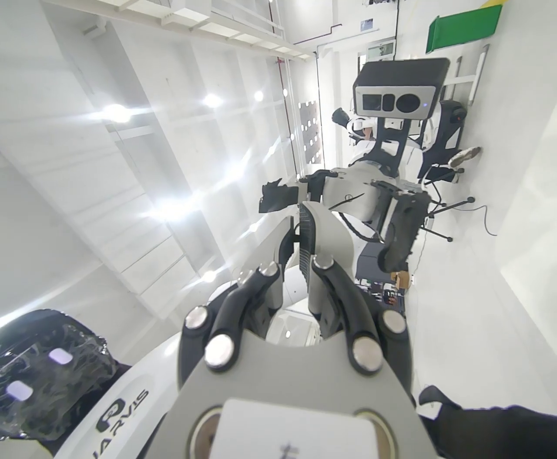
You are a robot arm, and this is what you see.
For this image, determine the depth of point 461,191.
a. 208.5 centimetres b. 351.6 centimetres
a. 208.5 centimetres
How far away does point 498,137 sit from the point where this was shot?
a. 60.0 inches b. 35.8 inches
a. 60.0 inches
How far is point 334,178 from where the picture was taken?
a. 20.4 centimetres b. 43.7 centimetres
a. 20.4 centimetres
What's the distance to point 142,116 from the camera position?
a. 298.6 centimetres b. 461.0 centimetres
b. 461.0 centimetres
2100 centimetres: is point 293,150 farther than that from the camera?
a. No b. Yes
a. No
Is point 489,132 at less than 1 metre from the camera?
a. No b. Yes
a. No
